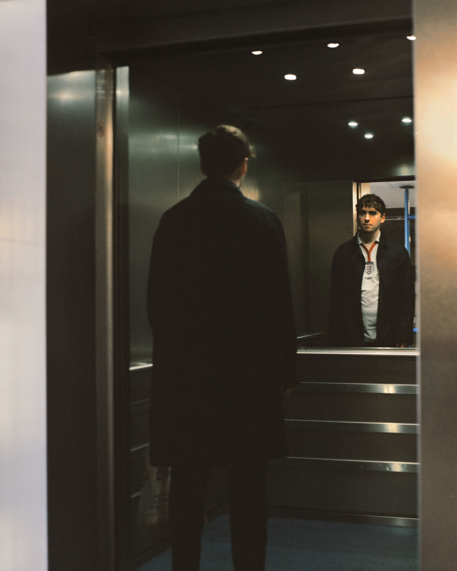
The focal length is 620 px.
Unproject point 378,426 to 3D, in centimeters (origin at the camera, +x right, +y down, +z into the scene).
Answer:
(69, 65, 285)

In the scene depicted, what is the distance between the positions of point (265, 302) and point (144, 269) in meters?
0.63

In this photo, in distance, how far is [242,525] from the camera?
9.07 feet

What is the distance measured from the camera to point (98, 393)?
3053 mm

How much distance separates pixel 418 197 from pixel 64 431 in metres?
1.90

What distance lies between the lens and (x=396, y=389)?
2.82 m

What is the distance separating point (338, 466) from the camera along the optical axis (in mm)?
2875

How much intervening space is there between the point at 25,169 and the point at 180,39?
942 millimetres

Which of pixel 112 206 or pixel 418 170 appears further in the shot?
pixel 112 206

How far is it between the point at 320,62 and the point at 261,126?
39cm

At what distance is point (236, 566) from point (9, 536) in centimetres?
109

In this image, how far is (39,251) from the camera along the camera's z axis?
114 inches

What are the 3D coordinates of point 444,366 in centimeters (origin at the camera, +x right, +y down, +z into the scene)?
(84, 32, 243)

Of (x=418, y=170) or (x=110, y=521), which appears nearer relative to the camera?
(x=418, y=170)

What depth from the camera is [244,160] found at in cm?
289

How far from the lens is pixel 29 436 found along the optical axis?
2920 millimetres

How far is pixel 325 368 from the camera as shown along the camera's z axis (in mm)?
2861

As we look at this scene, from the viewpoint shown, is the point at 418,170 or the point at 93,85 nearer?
the point at 418,170

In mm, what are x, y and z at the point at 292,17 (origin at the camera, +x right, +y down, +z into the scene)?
(280, -1171, 2717)

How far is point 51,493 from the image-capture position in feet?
9.43

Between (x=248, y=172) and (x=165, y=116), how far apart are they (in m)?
0.54
